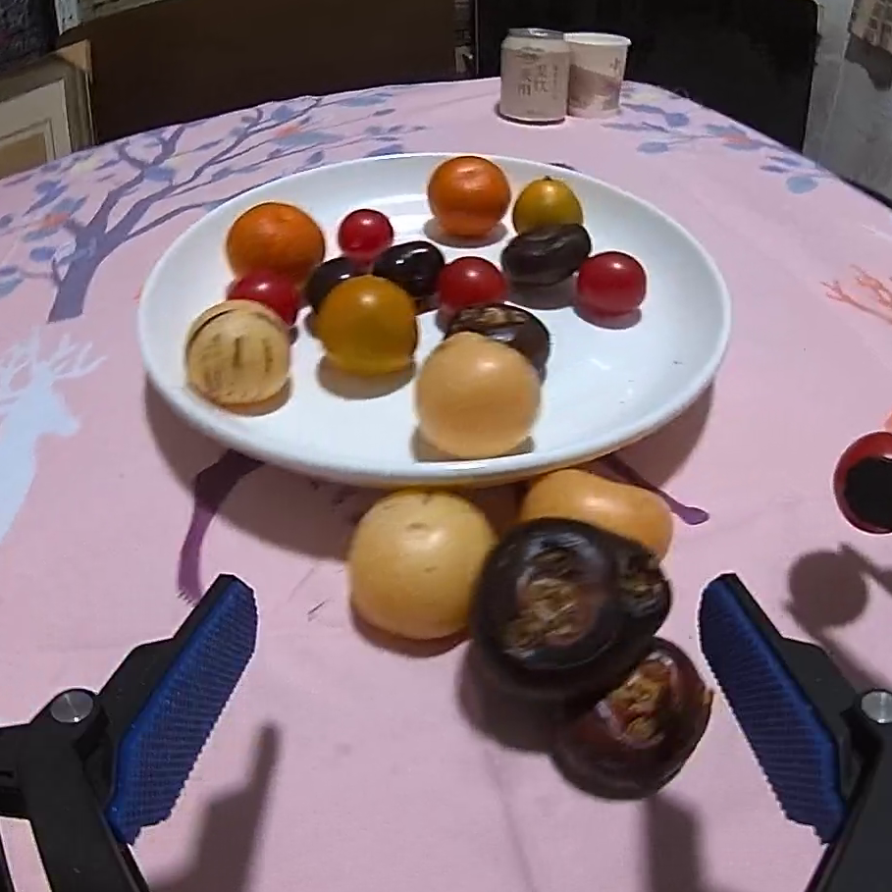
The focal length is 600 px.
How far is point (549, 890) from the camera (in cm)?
11.3
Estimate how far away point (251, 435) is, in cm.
17.1
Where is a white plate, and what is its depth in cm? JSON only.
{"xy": [612, 384], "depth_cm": 23.6}
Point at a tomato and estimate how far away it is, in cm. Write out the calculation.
Pixel: (612, 282)
Edges: (576, 284), (646, 284)
Span in the image = 646 - 576 = 70 px
Actual span ≈ 3.1 cm
Depth = focal length × actual span / span in the image = 600 × 3.1 / 70 = 26.6 cm
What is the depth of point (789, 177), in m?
0.45
